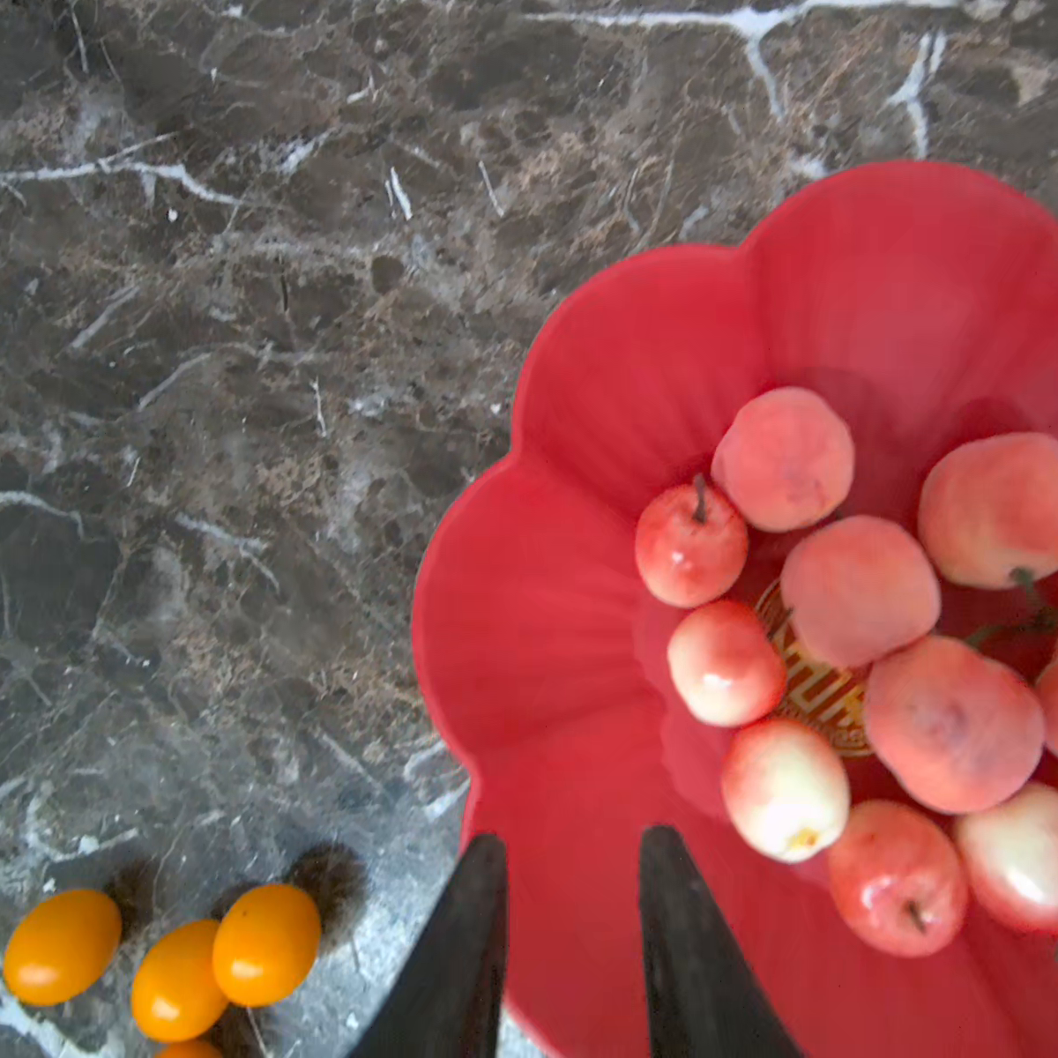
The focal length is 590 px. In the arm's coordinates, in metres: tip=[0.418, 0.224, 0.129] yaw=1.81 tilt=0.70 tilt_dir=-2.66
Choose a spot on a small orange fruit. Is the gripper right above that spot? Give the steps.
Small orange fruit: at (271, 923)
Spot straight below the gripper: (639, 762)
Gap right in the image ≈ -0.121 m
Gap up in the image ≈ -0.051 m
Image right, in the arm's axes = (cos(yaw), sin(yaw)) = (cos(1.81), sin(1.81)) = (-0.237, 0.972)
Image up, in the arm's axes = (-sin(yaw), cos(yaw)) = (-0.972, -0.237)
Move = gap right × image right + gap up × image up = -0.121 × (-0.237, 0.972) + (-0.051) × (-0.972, -0.237) = (0.078, -0.106) m
New position = tip + move = (0.418, 0.224) + (0.078, -0.106) = (0.496, 0.118) m
Distance to move = √(0.078² + (-0.106)²) = 0.132 m
Lined up (within 0.02 m)? 0.132 ≥ 0.02, so no
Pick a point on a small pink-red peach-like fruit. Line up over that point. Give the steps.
Small pink-red peach-like fruit: at (783, 773)
Spot straight below the gripper: (639, 762)
Gap right in the image ≈ 0.043 m
Gap up in the image ≈ 0.002 m
Image right, in the arm's axes = (cos(yaw), sin(yaw)) = (cos(1.81), sin(1.81)) = (-0.237, 0.972)
Image up, in the arm's axes = (-sin(yaw), cos(yaw)) = (-0.972, -0.237)
Move = gap right × image right + gap up × image up = 0.043 × (-0.237, 0.972) + 0.002 × (-0.972, -0.237) = (-0.012, 0.041) m
New position = tip + move = (0.418, 0.224) + (-0.012, 0.041) = (0.406, 0.265) m
Distance to move = √((-0.012)² + 0.041²) = 0.043 m
Lined up already (within 0.02 m)? 0.043 ≥ 0.02, so no
